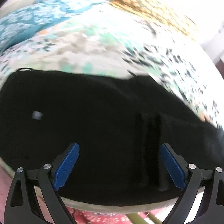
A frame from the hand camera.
the small grey button at [37, 114] depth from viewpoint: 6 inches
pixel [27, 135] distance from lens: 5 inches
camera depth of pixel [158, 32]: 22 inches
pixel [173, 48] distance from lens: 18 inches
pixel [141, 188] distance from lens: 5 inches
viewer distance to pixel [53, 79]: 7 inches
